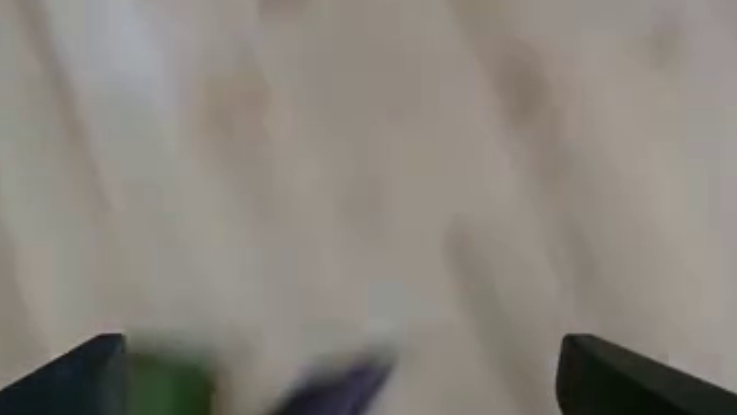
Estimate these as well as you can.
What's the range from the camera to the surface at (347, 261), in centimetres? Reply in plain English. The camera sees the surface at (347, 261) at a depth of 30.8 cm.
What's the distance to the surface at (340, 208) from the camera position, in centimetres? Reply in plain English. Measured from the camera, the surface at (340, 208) is 31.5 cm away.
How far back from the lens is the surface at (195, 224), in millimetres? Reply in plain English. Relative to the camera, the surface at (195, 224) sits at a depth of 314 mm.
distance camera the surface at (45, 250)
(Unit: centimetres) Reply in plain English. In camera coordinates, the surface at (45, 250) has a depth of 31.2 cm.
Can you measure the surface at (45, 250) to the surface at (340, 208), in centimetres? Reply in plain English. From the surface at (45, 250) to the surface at (340, 208) it is 13.5 cm.
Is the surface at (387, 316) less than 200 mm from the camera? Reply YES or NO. NO
